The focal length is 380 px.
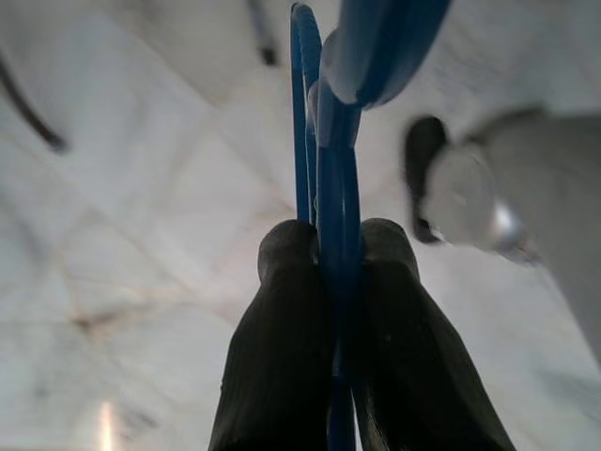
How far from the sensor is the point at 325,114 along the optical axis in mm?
72

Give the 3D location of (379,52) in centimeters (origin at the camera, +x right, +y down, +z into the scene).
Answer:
(1.3, -2.9, 6.5)

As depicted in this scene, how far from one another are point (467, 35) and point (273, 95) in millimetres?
277

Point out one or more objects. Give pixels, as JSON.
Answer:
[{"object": "blue hanger", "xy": [330, 122]}]

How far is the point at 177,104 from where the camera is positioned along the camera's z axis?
581 millimetres

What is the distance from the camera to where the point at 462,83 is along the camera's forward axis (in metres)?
0.524

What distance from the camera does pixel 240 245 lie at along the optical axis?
628 millimetres

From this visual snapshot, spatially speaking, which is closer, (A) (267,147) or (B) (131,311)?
(A) (267,147)

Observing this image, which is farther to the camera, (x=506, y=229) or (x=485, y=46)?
(x=485, y=46)

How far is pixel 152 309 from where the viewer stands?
2.273 ft

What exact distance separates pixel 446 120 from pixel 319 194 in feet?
1.704

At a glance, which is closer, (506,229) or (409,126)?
(506,229)

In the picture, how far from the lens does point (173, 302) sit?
67.9cm

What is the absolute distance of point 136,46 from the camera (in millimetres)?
572

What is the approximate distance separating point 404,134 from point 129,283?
535 mm

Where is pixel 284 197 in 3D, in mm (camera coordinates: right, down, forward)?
(-28, -41, 596)

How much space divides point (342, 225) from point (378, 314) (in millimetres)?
19

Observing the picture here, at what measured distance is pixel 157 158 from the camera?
0.608 m
